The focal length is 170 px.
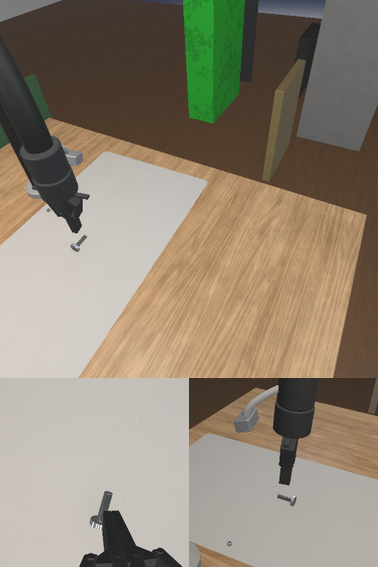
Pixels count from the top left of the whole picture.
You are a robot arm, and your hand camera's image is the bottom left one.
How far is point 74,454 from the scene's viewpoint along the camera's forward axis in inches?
7.55

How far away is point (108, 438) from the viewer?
18.9 centimetres

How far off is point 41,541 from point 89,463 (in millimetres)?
125

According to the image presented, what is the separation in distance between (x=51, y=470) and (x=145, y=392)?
14.0 cm

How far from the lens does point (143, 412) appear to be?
0.18 meters

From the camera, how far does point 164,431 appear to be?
18.9cm

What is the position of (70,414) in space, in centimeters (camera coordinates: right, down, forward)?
(-2.6, -6.4, 18.2)

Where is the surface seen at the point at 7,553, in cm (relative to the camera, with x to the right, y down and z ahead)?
(-13.0, 12.2, 22.0)

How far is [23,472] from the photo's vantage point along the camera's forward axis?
194mm

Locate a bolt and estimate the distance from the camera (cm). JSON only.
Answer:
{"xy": [104, 507], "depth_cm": 18.9}

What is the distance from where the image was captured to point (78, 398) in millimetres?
178

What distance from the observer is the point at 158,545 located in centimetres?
22.3

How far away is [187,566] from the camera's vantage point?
237 millimetres
